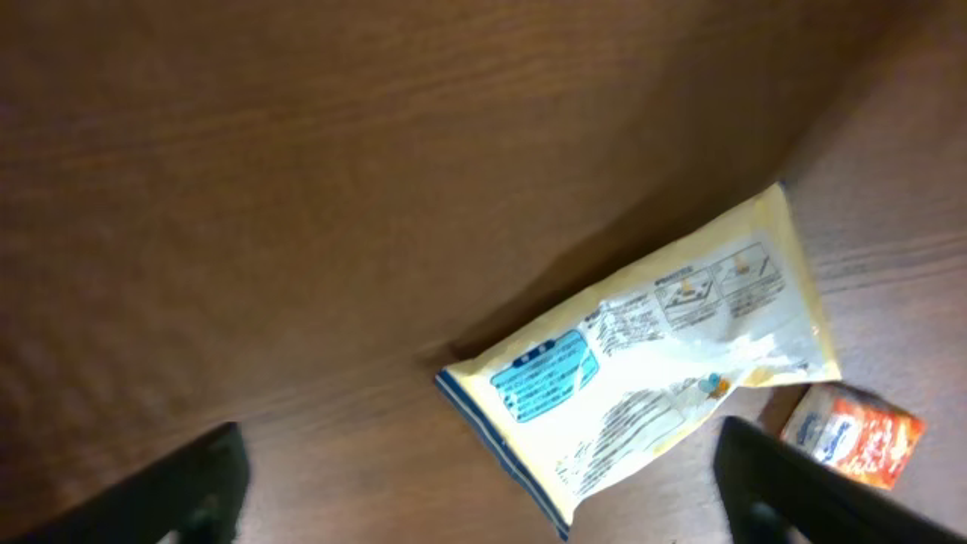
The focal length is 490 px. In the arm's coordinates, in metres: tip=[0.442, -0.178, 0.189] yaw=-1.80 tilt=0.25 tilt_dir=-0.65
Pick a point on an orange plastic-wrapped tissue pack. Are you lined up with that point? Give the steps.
Orange plastic-wrapped tissue pack: pixel (857, 432)
Spot straight below the gripper: (447, 254)
Error right in the image ≈ 0.265 m
Error up in the image ≈ -0.114 m
Image right, in the arm's axes = (cos(yaw), sin(yaw)) = (cos(-1.80), sin(-1.80)) = (-0.227, -0.974)
Image up, in the arm's axes = (-sin(yaw), cos(yaw)) = (0.974, -0.227)
Move = error right · image right + error up · image up = 0.265 · (-0.227, -0.974) + (-0.114) · (0.974, -0.227) = (-0.171, -0.232) m
Goal = tip + move = (0.442, -0.178) + (-0.171, -0.232) = (0.271, -0.410) m
Length of the move = √((-0.171)² + (-0.232)²) = 0.288 m
Lined up (within 0.02 m)? 0.288 ≥ 0.02, so no
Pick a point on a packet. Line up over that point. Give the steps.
Packet: pixel (606, 380)
Spot straight below the gripper: (447, 254)
Error right in the image ≈ 0.092 m
Error up in the image ≈ -0.070 m
Image right, in the arm's axes = (cos(yaw), sin(yaw)) = (cos(-1.80), sin(-1.80)) = (-0.227, -0.974)
Image up, in the arm's axes = (-sin(yaw), cos(yaw)) = (0.974, -0.227)
Move = error right · image right + error up · image up = 0.092 · (-0.227, -0.974) + (-0.070) · (0.974, -0.227) = (-0.089, -0.074) m
Goal = tip + move = (0.442, -0.178) + (-0.089, -0.074) = (0.353, -0.252) m
Length of the move = √((-0.089)² + (-0.074)²) = 0.116 m
Lined up to begin with (within 0.02 m)? 0.116 ≥ 0.02, so no
